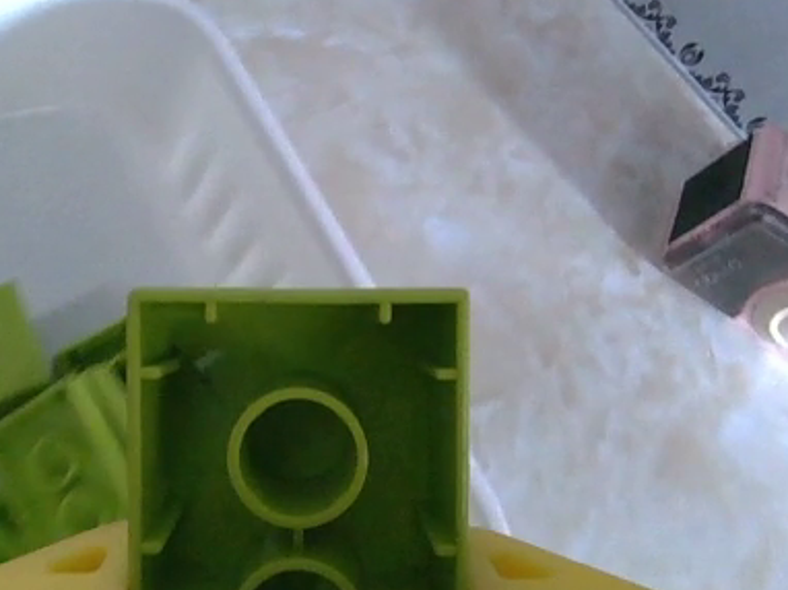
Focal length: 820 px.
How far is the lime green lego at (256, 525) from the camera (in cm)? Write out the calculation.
Actual size ≈ 3.1 cm
Edge pixels: (133, 525), (465, 525)
Size in pixels = 465 - 133 = 332 px
Distance from the camera = focal length · actual size / size in pixels = 820 · 3.1 / 332 = 7.7 cm
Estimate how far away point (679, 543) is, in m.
0.300
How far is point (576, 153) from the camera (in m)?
0.368
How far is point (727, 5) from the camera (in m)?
0.452
